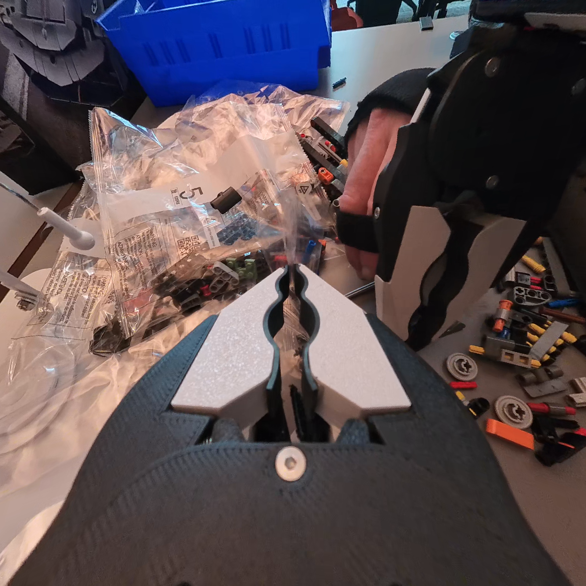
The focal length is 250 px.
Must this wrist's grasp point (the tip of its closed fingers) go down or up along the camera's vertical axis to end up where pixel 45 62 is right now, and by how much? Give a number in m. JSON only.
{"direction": "up", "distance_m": 0.247}

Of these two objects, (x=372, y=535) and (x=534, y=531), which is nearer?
(x=372, y=535)

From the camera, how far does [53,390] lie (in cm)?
18.6

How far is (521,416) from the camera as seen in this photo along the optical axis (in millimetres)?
148

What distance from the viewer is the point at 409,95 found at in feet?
0.38

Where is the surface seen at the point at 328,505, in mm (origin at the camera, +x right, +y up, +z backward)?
(6, -38, -44)

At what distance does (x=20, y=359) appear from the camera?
179mm

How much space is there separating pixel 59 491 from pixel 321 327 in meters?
0.21

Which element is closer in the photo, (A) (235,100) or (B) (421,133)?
(B) (421,133)

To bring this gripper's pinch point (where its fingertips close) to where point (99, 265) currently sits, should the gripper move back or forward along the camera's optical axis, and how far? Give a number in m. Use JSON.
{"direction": "forward", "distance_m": 0.076}

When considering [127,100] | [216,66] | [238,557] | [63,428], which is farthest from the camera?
[127,100]

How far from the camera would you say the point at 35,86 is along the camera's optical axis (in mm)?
272

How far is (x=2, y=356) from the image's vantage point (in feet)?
0.70

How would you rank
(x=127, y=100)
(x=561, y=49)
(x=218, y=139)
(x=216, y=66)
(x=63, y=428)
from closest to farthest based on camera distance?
(x=561, y=49) < (x=63, y=428) < (x=218, y=139) < (x=216, y=66) < (x=127, y=100)

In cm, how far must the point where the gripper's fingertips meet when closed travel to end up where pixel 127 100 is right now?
45.7

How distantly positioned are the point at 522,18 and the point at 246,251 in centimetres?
17.3

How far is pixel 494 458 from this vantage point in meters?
0.05

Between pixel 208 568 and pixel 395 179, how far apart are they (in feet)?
0.43

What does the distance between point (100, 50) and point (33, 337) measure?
409 millimetres

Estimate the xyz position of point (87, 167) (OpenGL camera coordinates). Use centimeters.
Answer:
(-21.1, 12.9, -25.3)

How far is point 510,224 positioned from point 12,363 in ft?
1.08

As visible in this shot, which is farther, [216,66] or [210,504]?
[216,66]

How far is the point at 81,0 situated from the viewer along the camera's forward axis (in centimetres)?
31.1

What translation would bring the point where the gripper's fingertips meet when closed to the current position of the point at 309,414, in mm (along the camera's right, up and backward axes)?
(11, -95, -9)

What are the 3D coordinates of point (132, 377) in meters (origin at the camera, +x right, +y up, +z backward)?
(-0.119, -0.062, -0.181)

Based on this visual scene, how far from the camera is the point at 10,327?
22.7 centimetres

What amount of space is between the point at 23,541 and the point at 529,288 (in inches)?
13.50
